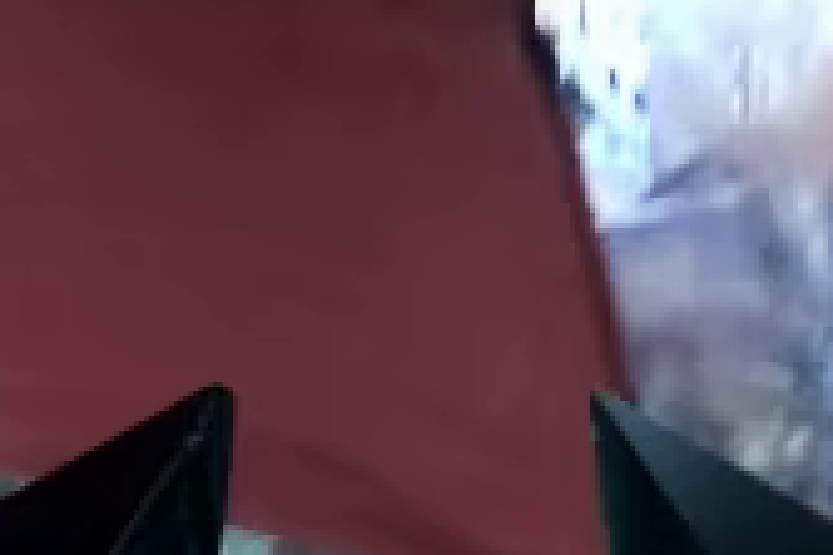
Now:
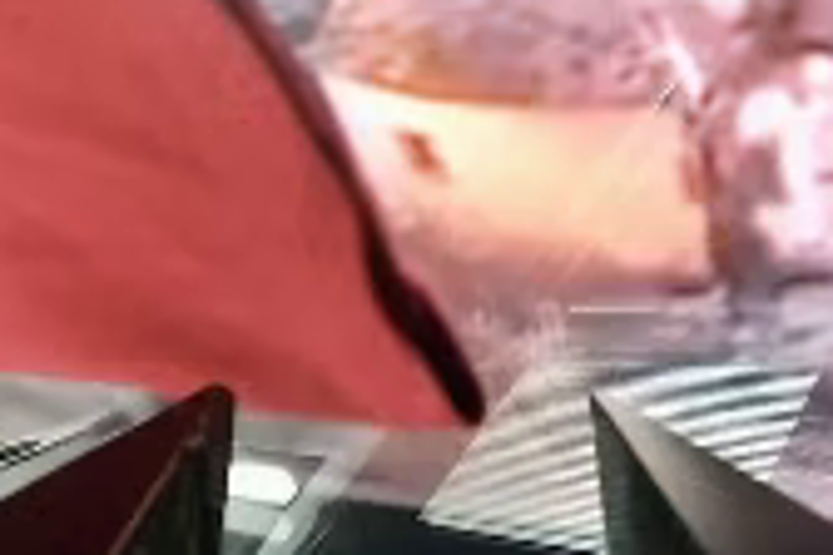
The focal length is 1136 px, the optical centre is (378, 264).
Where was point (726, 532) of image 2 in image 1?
on the gripper
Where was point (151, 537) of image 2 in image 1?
on the gripper
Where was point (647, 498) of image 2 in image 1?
on the gripper
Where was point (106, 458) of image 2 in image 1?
on the gripper
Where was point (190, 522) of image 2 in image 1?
on the gripper
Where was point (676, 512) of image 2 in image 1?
on the gripper
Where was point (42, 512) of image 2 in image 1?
on the gripper
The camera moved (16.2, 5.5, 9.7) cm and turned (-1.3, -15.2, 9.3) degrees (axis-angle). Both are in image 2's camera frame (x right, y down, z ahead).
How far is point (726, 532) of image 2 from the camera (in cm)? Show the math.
Same point in image 1: it moves with the camera, so can't triangulate
Depth by eye ≈ 11.8 cm
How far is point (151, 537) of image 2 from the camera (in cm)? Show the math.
Same point in image 1: it moves with the camera, so can't triangulate
Depth by eye ≈ 13.1 cm
